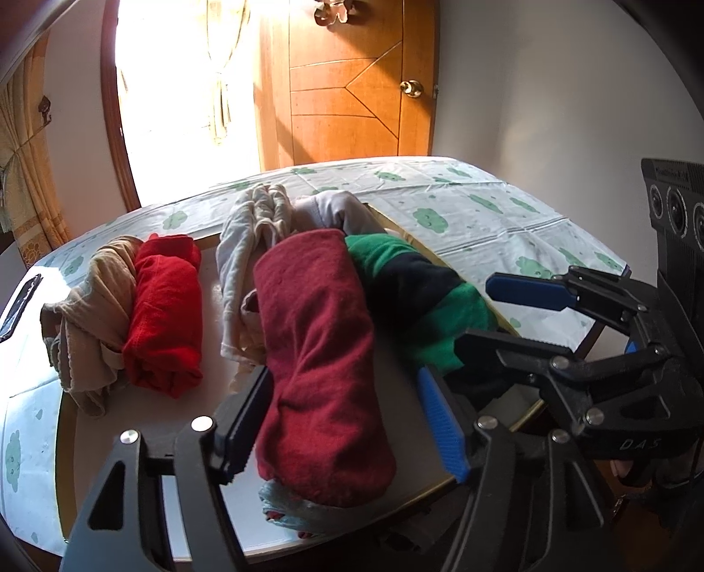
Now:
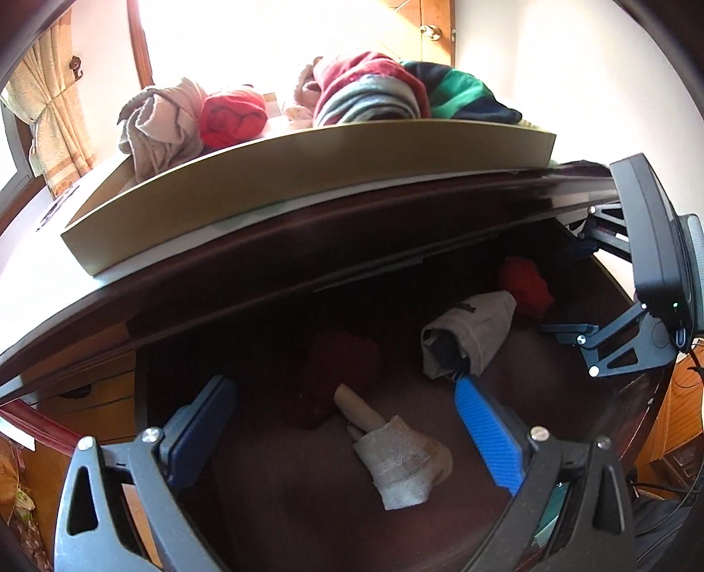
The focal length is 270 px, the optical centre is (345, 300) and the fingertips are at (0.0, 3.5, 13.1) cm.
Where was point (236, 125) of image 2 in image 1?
[168, 382]
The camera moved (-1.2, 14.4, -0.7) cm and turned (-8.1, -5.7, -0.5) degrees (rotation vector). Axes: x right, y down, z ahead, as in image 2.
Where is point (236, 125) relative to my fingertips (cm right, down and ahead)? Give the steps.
Match in image 1: (168, 382)
Lens distortion: too large to triangulate
Estimated depth ≈ 14.2 cm
Right of the camera ≈ -7.3 cm
Down from the camera ≈ -11.8 cm
Offset = (right, down, depth) - fingertips = (-7.3, -11.8, 14.2) - (0.0, 3.5, 13.1) = (-7.3, -15.3, 1.1) cm
Between the fingers? no
